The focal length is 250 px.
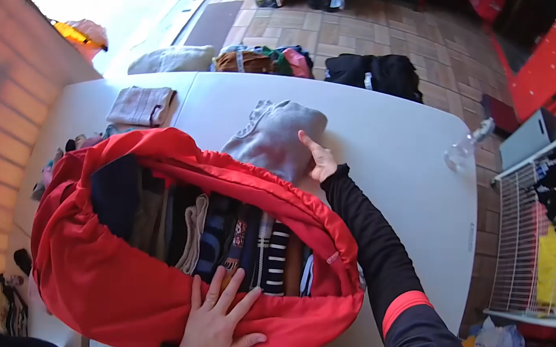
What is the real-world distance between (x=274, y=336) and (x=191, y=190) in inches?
10.53

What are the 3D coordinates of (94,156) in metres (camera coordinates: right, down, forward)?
(-0.256, -0.029, 0.271)

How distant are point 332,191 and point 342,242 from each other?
5.16 inches

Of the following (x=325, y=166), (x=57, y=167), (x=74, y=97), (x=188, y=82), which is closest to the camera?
(x=57, y=167)

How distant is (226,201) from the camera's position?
369mm

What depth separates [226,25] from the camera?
1.912 m

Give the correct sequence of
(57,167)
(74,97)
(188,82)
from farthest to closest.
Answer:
(74,97)
(188,82)
(57,167)

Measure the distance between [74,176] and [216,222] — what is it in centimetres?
23.7

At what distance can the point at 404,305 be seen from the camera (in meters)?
0.238

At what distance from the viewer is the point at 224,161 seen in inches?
15.77

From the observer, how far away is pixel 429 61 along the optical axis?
1626 millimetres

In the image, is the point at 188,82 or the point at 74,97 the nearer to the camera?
the point at 188,82

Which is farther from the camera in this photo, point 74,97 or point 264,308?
point 74,97

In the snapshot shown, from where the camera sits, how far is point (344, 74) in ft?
3.052

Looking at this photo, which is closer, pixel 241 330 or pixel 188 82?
pixel 241 330

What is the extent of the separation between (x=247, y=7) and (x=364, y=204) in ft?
7.802

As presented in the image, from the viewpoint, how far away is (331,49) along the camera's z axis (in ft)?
5.521

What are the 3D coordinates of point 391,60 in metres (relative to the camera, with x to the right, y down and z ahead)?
(0.487, -0.490, 0.880)

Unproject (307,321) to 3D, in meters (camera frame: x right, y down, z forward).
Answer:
(0.040, 0.189, 0.272)

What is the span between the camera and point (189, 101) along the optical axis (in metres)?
0.715

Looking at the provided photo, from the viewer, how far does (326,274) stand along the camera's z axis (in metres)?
0.318

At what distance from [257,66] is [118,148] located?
0.726 m

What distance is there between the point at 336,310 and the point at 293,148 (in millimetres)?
363
